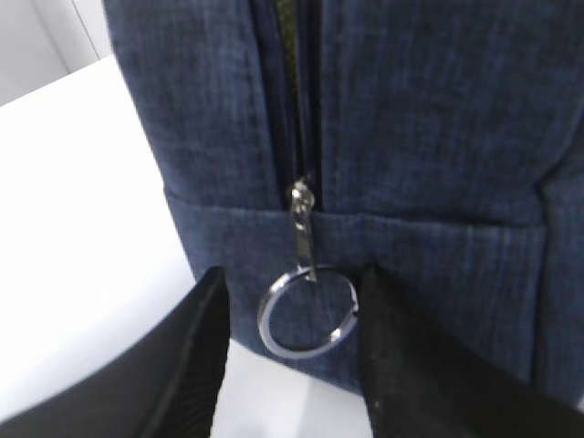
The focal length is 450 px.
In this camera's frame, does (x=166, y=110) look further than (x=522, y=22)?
Yes

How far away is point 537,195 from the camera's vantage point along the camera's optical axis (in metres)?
0.092

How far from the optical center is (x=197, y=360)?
8.8 centimetres

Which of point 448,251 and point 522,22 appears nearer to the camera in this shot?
point 522,22

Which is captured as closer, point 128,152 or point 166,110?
point 166,110

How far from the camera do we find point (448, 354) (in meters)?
0.078

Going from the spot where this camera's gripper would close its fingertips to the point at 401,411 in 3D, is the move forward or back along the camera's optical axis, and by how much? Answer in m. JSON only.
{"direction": "back", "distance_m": 0.041}

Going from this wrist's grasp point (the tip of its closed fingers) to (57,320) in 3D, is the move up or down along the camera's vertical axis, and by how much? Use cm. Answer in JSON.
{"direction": "down", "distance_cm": 3.8}

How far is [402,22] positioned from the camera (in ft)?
0.247

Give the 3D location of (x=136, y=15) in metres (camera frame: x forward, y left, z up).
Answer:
(0.098, 0.034, 0.041)

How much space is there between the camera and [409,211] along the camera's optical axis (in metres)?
0.101

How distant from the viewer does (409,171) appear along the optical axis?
93 mm

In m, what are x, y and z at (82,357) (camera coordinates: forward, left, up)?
(0.218, 0.102, -0.075)

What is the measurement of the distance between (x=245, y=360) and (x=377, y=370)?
10.9 centimetres

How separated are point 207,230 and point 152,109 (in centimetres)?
3.8

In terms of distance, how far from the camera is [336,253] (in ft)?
0.386

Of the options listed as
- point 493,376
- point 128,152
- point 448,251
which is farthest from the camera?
point 128,152

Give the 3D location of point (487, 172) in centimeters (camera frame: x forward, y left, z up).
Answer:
(8.9, -3.8, 0.6)

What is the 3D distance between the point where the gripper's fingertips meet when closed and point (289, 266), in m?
0.010

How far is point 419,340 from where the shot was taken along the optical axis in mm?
82

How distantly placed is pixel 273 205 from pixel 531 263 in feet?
0.202

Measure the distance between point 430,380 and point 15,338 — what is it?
0.793 feet

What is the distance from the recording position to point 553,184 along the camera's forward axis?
0.296 feet

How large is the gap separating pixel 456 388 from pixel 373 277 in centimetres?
4.3

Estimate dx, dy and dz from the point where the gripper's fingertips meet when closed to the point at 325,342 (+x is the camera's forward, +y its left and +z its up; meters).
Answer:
(0.016, -0.011, -0.018)

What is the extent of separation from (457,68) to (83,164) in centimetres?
36.4

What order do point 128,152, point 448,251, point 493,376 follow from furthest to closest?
1. point 128,152
2. point 448,251
3. point 493,376
